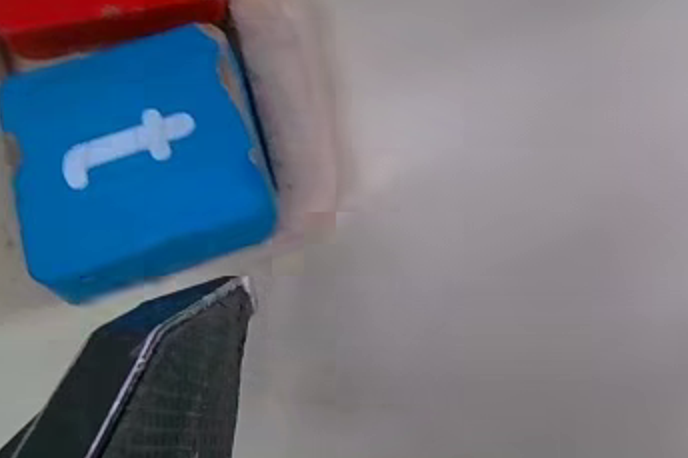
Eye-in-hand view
What would you say the width of the blue block near x=141, y=173 is, in mm? Return JSON.
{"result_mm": 31}
